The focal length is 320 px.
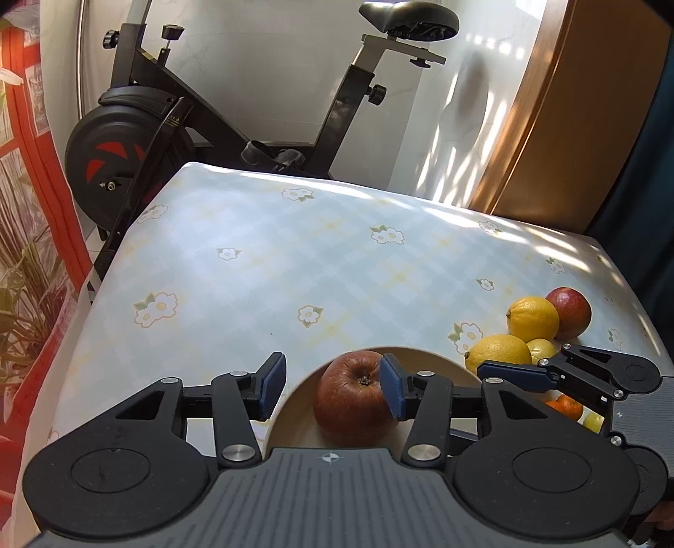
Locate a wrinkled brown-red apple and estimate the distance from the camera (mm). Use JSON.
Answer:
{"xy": [353, 398], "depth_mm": 181}

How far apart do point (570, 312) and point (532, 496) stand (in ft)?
1.152

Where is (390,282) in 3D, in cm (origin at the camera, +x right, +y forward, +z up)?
(6.4, 33.9, 0.4)

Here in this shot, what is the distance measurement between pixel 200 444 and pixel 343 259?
240mm

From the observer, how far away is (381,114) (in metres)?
0.963

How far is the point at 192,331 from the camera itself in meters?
0.257

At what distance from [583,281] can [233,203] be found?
22.80 inches

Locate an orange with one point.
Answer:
(567, 407)

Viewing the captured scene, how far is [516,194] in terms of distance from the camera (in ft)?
1.678

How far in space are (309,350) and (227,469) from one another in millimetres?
212

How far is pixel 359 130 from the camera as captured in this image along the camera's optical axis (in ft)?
3.288

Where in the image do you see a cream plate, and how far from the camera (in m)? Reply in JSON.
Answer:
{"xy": [426, 361], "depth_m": 0.250}

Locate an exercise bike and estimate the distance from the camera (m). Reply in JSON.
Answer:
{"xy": [139, 139], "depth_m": 0.652}

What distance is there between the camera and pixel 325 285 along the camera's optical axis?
0.321 meters

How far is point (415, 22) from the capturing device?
44.0 cm

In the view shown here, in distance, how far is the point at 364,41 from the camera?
55.1 centimetres

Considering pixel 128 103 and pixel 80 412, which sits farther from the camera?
pixel 128 103

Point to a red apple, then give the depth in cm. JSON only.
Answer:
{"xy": [569, 312], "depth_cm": 29.4}

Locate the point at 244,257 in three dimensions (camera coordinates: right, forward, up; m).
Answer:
(-0.093, 0.327, 0.030)

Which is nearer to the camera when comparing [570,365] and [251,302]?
[570,365]

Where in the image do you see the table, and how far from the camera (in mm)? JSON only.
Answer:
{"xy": [270, 270], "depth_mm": 321}

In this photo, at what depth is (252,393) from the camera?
9.8 centimetres

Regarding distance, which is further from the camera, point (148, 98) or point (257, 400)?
point (148, 98)
